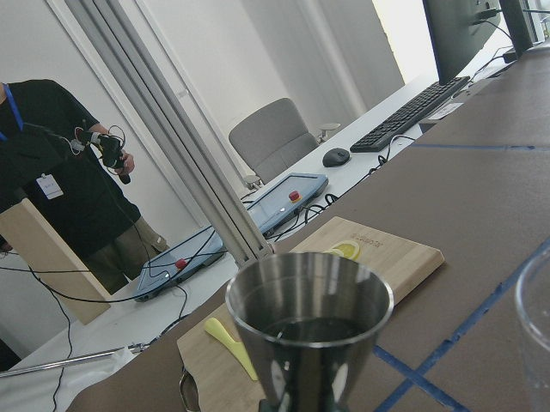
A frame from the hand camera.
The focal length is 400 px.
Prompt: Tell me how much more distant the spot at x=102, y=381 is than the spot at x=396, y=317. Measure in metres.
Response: 0.200m

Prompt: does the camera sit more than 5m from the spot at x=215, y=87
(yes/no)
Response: No

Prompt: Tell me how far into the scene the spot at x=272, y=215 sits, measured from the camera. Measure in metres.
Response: 1.061m

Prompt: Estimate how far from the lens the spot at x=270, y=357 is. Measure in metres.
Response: 0.155m

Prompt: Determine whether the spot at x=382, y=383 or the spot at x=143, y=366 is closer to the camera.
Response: The spot at x=382, y=383

